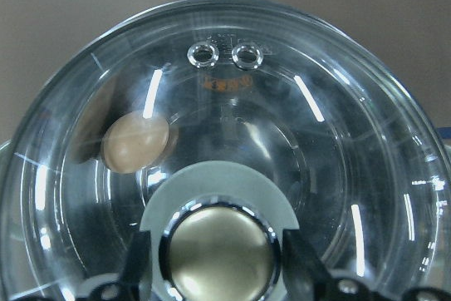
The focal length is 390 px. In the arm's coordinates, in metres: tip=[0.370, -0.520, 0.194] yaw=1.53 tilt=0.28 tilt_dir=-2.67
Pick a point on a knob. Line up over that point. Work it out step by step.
Knob: at (218, 259)
Spot straight below the gripper: (215, 250)
Gap right in the image ≈ 0.003 m
Gap up in the image ≈ 0.001 m
Image right, in the arm's axes = (cos(yaw), sin(yaw)) = (cos(1.53), sin(1.53)) = (0.041, 0.999)
Image up, in the arm's axes = (-sin(yaw), cos(yaw)) = (-0.999, 0.041)
Move = gap right × image right + gap up × image up = 0.003 × (0.041, 0.999) + 0.001 × (-0.999, 0.041) = (-0.001, 0.003) m
Target = tip + move = (0.370, -0.520) + (-0.001, 0.003) = (0.369, -0.517) m
Length of the move = √((-0.001)² + 0.003²) = 0.003 m
Lined up before the move (within 0.02 m)? 0.003 < 0.02, so yes
